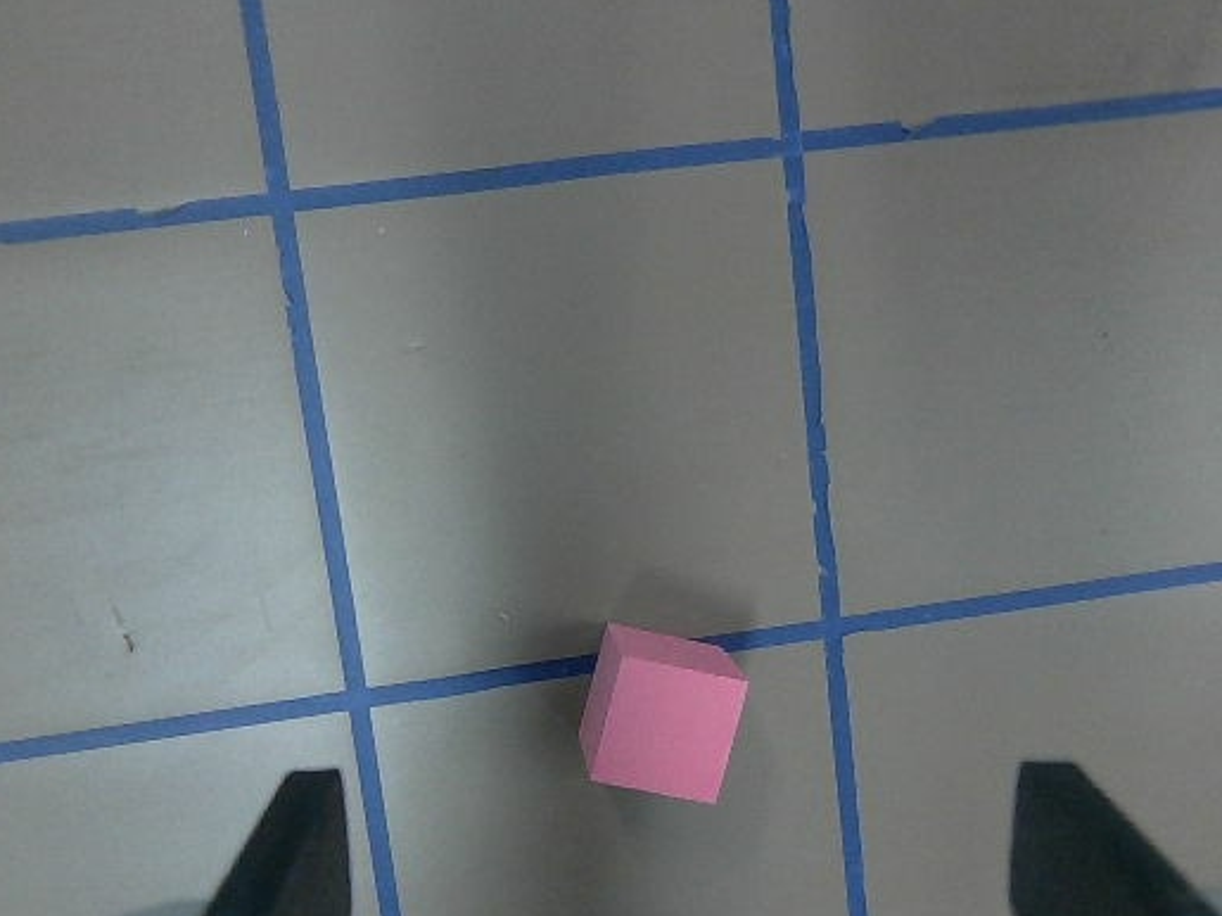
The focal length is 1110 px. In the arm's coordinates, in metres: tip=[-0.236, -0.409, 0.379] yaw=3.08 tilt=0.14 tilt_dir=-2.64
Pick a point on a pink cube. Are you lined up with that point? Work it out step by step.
Pink cube: at (665, 694)
Spot straight below the gripper: (543, 499)
Gap right in the image ≈ 0.048 m
Gap up in the image ≈ -0.081 m
Image right, in the arm's axes = (cos(yaw), sin(yaw)) = (cos(3.08), sin(3.08)) = (-0.998, 0.062)
Image up, in the arm's axes = (-sin(yaw), cos(yaw)) = (-0.062, -0.998)
Move = gap right · image right + gap up · image up = 0.048 · (-0.998, 0.062) + (-0.081) · (-0.062, -0.998) = (-0.043, 0.084) m
Goal = tip + move = (-0.236, -0.409) + (-0.043, 0.084) = (-0.279, -0.325) m
Distance to move = √((-0.043)² + 0.084²) = 0.094 m
Lined up (within 0.02 m)? 0.094 ≥ 0.02, so no
